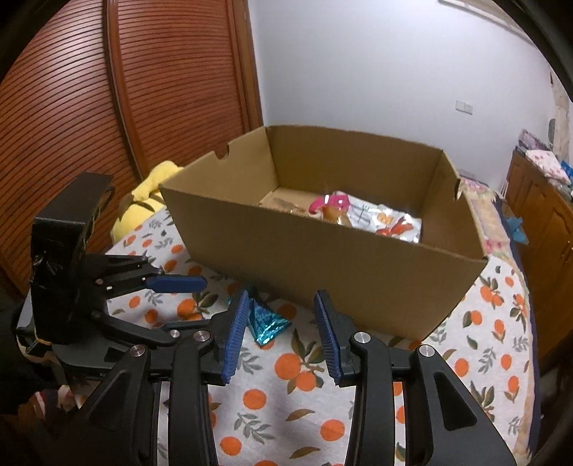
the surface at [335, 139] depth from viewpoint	0.318 metres.
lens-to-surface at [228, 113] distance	1.020 metres.
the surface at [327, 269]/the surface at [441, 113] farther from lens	The surface at [441, 113].
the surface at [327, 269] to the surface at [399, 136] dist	1.959 metres.
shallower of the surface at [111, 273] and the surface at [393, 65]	The surface at [111, 273].
